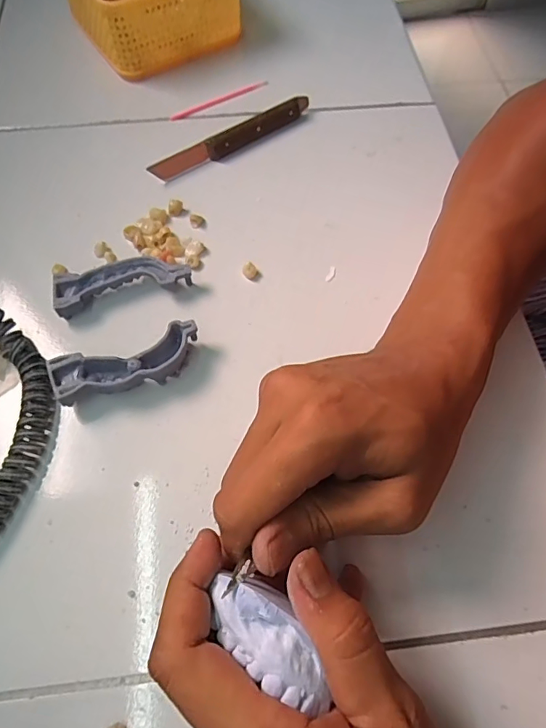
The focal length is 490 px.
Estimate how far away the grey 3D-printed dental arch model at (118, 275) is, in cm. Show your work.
Edge pixels: (53, 299), (191, 269)
True size parallel to the image plane: about 9.4 cm
Size in pixels = sqrt((191 - 53)^2 + (299 - 269)^2) = 141 px
Depth = focal length * true size / size in pixels = 490 * 9.4 / 141 = 32.7 cm
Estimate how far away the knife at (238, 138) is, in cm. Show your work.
Edge pixels: (154, 176), (309, 102)
True size parallel to the image plane: about 14.1 cm
Size in pixels = sqrt((309 - 154)^2 + (176 - 102)^2) = 172 px
Depth = focal length * true size / size in pixels = 490 * 14.1 / 172 = 40.2 cm
